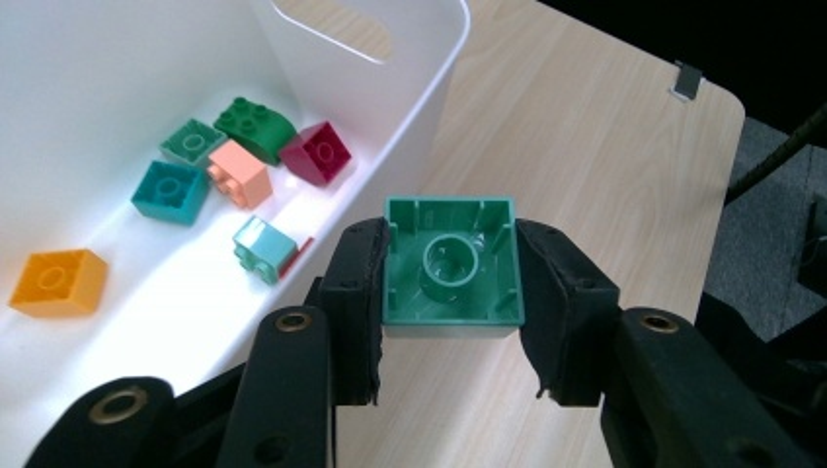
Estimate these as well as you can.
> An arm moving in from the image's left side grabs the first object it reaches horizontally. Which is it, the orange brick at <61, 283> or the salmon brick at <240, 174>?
The orange brick
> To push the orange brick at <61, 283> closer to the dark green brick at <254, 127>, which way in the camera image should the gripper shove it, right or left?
Right
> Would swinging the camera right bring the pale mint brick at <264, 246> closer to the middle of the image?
No
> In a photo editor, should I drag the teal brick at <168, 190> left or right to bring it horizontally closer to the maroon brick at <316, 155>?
Right
